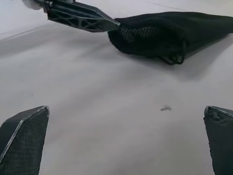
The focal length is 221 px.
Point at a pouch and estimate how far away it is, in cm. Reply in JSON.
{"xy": [177, 32], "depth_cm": 20.4}
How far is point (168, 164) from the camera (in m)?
0.125
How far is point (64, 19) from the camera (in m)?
0.232
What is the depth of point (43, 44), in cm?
28.8
